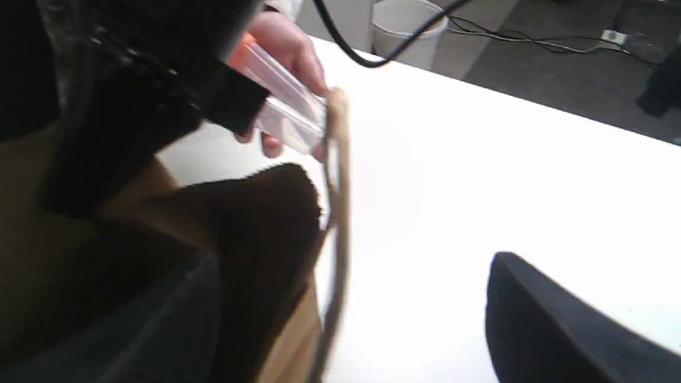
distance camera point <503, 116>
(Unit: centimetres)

67.1cm

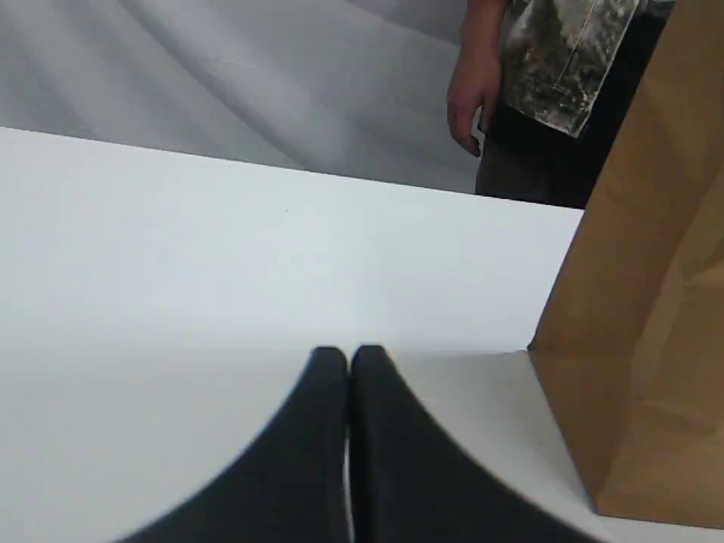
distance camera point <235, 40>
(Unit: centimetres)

96.6cm

